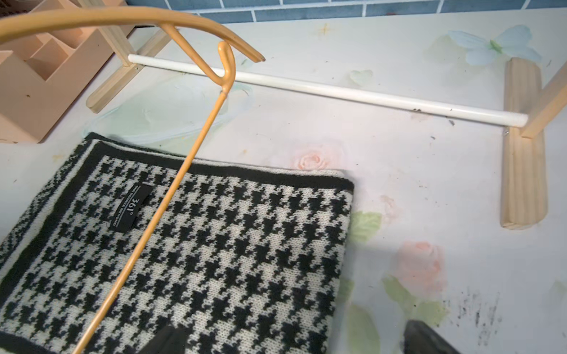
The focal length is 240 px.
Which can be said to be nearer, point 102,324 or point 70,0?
point 102,324

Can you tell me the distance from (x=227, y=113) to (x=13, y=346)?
12.78 inches

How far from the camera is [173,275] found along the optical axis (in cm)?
22.6

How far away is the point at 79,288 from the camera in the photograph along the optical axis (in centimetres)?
23.2

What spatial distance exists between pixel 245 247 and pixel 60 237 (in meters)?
0.216

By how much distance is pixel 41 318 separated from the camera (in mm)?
224

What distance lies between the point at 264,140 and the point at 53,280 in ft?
0.871

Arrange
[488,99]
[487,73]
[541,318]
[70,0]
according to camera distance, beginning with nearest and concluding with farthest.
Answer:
1. [541,318]
2. [488,99]
3. [487,73]
4. [70,0]

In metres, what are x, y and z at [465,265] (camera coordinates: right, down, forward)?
(0.162, 0.073, 0.208)

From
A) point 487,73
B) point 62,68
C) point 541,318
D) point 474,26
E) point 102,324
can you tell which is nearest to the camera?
point 541,318

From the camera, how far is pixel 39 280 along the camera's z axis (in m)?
0.246

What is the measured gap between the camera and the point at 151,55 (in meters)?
0.491

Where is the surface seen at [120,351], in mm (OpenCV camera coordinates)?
(-139, 139, 200)

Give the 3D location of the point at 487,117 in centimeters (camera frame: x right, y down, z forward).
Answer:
(22.5, -6.1, 27.0)

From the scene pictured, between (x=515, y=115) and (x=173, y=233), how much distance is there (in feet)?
1.238

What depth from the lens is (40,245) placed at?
0.885ft

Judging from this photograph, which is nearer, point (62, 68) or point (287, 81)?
point (287, 81)

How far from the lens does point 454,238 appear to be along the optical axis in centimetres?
22.2

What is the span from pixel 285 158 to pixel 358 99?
0.126m

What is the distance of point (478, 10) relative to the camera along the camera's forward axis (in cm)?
42.1

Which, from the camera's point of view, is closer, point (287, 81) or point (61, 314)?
point (61, 314)

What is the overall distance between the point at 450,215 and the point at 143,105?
1.506 ft

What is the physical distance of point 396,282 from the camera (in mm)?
210
